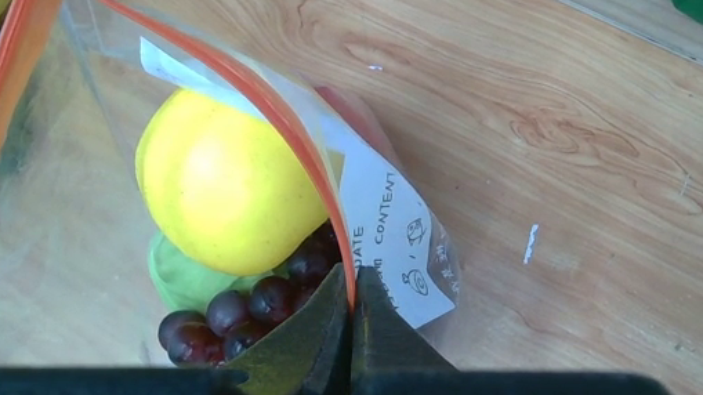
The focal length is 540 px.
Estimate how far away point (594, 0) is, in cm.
33.6
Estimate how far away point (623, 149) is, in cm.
34.2
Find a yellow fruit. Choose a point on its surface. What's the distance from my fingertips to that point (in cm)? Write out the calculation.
Where the fingertips would meet: at (355, 280), depth ≈ 14.9 cm
Yellow fruit: at (227, 191), depth ≈ 17.2 cm
Ahead = object depth − fingertip depth = 17.2 − 14.9 = 2.3 cm
Right of the fingertips ≈ -4.2 cm
Down from the fingertips ≈ -2.5 cm
Straight-line distance = √(ahead² + right² + down²) = √(2.3² + (-4.2)² + (-2.5)²) = 5.4 cm
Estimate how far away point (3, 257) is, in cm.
38.3
